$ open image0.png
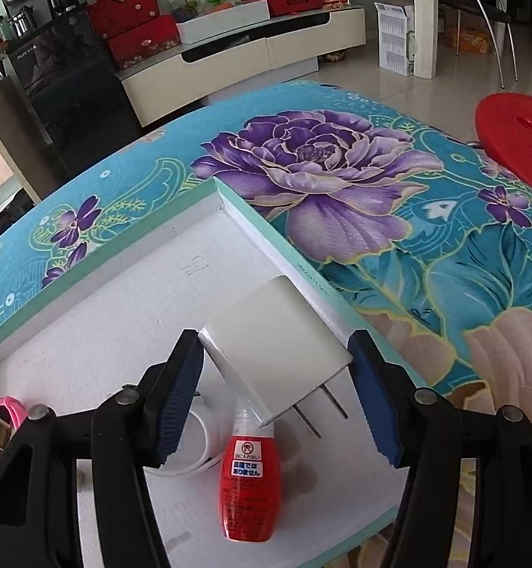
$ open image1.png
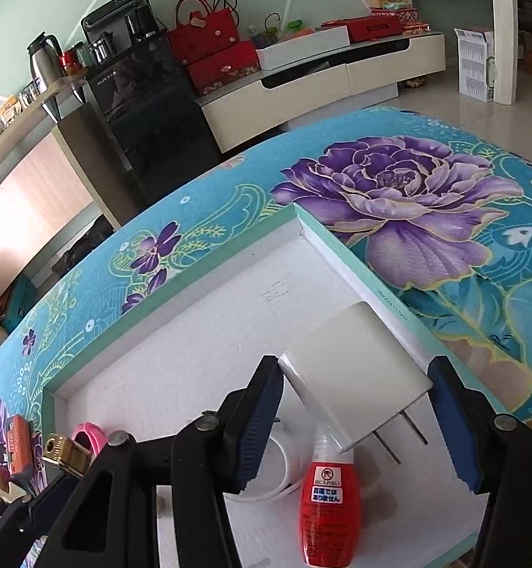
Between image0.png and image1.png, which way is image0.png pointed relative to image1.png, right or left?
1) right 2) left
1
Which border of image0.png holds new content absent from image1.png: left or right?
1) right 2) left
1
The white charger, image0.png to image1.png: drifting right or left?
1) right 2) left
1
